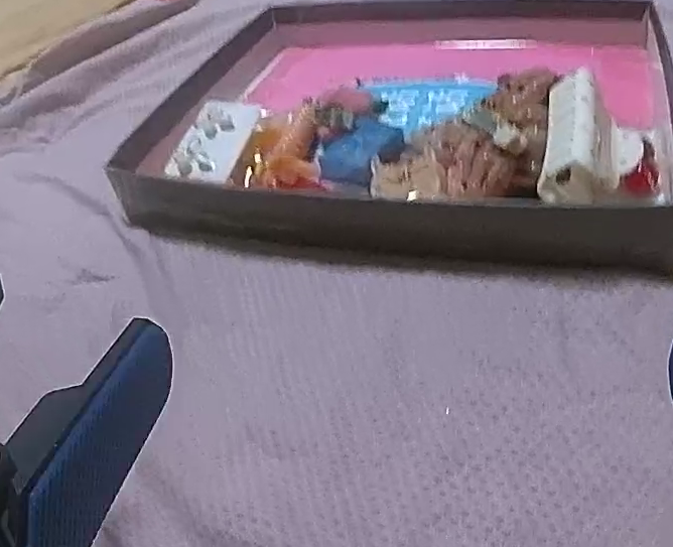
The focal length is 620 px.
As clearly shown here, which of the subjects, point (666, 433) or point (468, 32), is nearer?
point (666, 433)

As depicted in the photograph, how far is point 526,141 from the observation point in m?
0.28

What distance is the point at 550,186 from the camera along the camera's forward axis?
25.5 centimetres

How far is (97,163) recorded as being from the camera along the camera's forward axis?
41.2 centimetres

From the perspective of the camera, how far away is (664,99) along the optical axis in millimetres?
300

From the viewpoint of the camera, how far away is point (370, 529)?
206 millimetres

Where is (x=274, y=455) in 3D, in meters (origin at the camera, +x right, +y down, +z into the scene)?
(-0.025, 0.072, 0.235)

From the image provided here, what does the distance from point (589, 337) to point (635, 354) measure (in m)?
0.02

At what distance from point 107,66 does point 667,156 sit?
462 mm

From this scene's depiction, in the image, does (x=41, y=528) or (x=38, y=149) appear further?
(x=38, y=149)

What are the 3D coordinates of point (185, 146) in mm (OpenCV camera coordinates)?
(-88, -70, 345)

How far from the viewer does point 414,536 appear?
201 mm

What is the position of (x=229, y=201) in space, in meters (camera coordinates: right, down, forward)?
(-0.054, -0.035, 0.308)

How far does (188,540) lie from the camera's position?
0.703ft

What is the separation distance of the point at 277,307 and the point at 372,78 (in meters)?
0.21

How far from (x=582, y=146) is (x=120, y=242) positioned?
0.26m

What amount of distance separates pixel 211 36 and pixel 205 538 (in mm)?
433

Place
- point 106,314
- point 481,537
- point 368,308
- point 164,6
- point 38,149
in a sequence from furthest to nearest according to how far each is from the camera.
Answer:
point 164,6 → point 38,149 → point 106,314 → point 368,308 → point 481,537

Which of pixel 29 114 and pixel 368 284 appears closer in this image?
pixel 368 284

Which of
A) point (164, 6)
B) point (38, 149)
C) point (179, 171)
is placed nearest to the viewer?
point (179, 171)

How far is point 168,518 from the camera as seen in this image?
0.728ft

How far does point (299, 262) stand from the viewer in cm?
30.6
